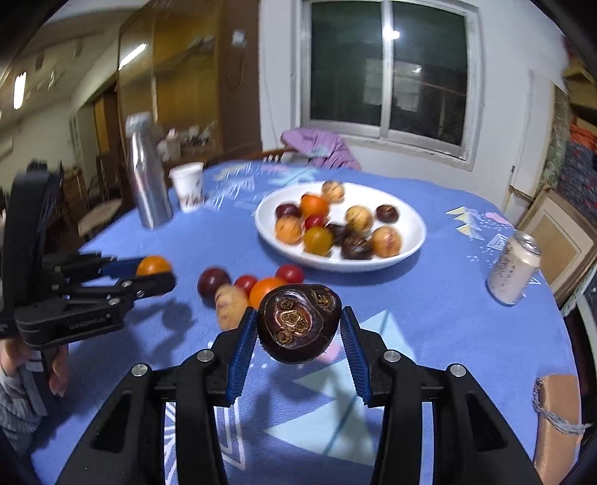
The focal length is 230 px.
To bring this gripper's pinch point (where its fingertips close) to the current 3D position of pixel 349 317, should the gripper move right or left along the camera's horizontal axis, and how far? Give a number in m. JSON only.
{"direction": "right", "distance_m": 0.022}

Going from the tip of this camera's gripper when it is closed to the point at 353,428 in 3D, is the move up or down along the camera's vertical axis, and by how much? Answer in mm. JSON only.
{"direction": "down", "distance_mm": 100}

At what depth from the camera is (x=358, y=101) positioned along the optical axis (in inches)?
47.84

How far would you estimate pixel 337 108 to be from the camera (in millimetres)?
1299

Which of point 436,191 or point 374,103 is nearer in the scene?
point 436,191

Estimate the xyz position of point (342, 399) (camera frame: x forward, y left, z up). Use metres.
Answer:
(0.161, -0.035, -0.120)

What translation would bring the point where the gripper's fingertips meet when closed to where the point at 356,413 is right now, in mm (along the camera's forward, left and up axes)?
(19, -44, -92)

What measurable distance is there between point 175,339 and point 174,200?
0.387 m

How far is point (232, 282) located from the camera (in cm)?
27.1

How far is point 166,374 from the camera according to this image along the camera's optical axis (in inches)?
2.62

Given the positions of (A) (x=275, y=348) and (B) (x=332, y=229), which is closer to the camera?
(A) (x=275, y=348)

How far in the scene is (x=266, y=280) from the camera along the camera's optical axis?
217 mm

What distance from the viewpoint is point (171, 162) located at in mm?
1132

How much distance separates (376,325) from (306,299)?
138 millimetres

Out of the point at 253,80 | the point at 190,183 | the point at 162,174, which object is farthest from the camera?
the point at 253,80

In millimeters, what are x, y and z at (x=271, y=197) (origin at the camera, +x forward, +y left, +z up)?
(386, 49, 98)

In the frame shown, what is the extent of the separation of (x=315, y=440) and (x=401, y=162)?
1.419 meters

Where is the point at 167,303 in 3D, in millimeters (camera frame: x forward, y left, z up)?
(239, 160, -60)

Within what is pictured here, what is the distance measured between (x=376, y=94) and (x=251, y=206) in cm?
128.8

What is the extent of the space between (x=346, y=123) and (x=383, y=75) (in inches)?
16.88

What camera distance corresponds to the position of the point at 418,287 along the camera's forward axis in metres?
0.262

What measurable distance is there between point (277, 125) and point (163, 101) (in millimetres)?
849

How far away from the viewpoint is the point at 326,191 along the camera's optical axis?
1.360 ft

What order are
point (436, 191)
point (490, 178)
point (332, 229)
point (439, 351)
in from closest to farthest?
point (439, 351), point (332, 229), point (436, 191), point (490, 178)

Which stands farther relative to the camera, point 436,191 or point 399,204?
point 436,191

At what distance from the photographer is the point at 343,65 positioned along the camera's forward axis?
1.094 metres

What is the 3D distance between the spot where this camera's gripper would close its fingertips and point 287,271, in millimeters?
121
